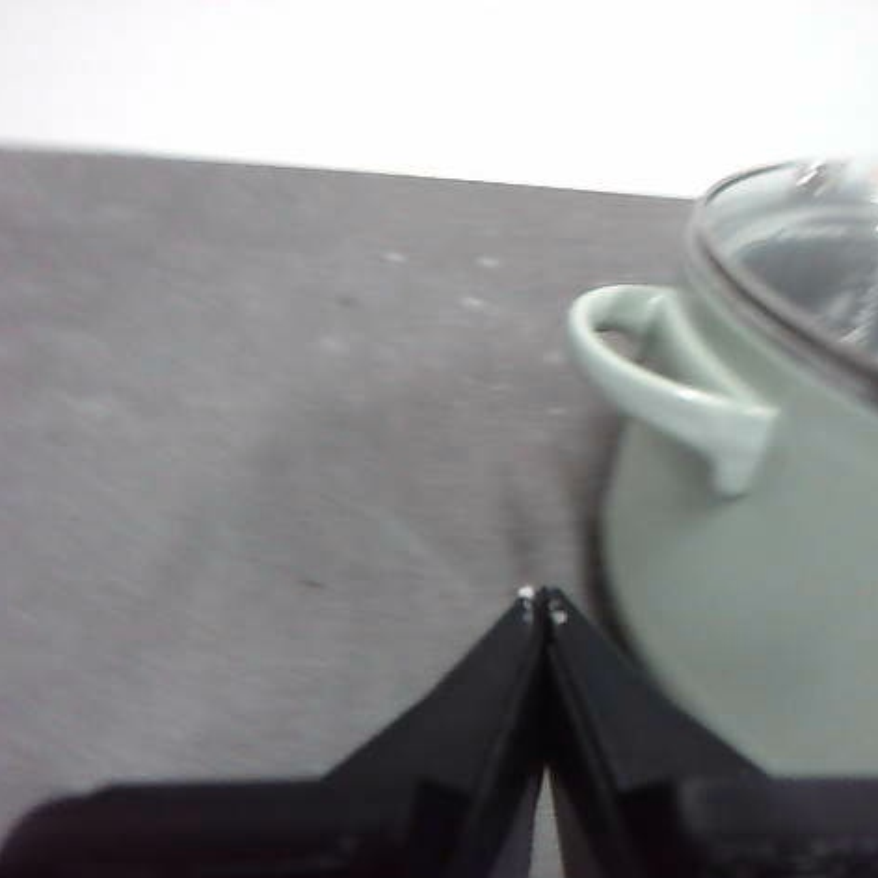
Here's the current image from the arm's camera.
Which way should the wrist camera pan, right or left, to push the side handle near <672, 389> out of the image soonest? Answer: left
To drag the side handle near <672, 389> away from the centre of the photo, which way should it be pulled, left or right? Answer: right
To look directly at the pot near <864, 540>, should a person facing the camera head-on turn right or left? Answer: left
